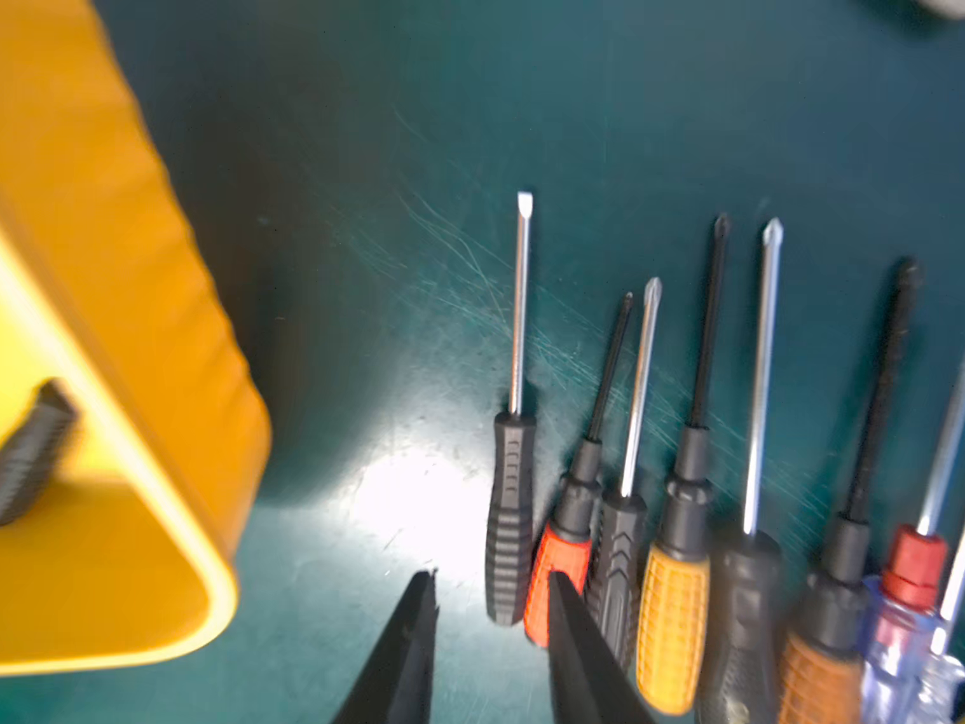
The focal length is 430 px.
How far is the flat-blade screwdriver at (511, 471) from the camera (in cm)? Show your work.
True size ~ 14.6 cm
Opposite edges: (506, 625), (521, 192)
Size in pixels = sqrt((521 - 506)**2 + (625 - 192)**2) = 433 px
Depth = focal length * true size / size in pixels = 430 * 14.6 / 433 = 14.5 cm
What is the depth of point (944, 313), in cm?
13.4
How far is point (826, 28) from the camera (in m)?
0.125
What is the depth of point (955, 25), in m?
0.121
